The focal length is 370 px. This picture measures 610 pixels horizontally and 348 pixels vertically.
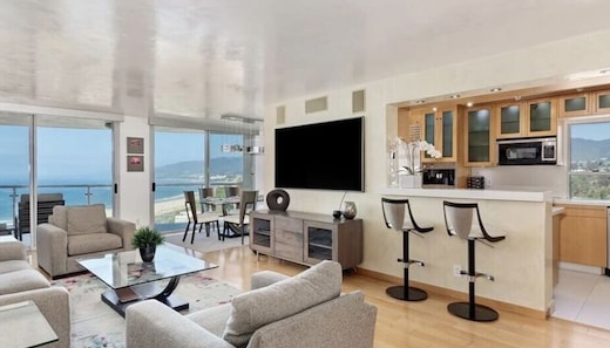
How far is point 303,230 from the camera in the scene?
4618 millimetres

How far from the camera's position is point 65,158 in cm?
638

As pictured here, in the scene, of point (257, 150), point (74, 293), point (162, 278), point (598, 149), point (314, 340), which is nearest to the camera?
point (314, 340)

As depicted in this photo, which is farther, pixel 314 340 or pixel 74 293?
pixel 74 293

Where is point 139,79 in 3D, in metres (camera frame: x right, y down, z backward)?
(-1.91, -1.09, -4.19)

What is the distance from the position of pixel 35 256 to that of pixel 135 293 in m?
2.97

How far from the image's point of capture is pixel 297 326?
1.50 meters

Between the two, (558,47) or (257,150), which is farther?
(257,150)

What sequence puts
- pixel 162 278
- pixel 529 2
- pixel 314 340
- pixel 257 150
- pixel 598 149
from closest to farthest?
pixel 314 340 → pixel 529 2 → pixel 162 278 → pixel 598 149 → pixel 257 150

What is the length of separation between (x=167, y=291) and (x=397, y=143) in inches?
114

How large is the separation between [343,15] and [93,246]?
12.6 ft

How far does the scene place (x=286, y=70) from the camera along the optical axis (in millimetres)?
3873

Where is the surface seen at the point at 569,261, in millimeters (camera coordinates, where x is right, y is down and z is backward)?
(3316, 1104, -4754)

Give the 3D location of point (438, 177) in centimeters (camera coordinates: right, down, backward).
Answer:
(210, 5, -593)

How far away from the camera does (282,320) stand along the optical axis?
1.51m

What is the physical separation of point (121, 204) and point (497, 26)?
6466 millimetres

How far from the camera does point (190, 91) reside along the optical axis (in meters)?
4.86

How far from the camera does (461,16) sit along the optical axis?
8.42ft

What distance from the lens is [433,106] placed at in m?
5.46

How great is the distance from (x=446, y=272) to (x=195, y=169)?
19.2ft

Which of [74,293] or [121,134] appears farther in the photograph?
[121,134]

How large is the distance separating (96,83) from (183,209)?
160 inches

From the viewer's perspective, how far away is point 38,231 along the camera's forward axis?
4483 millimetres
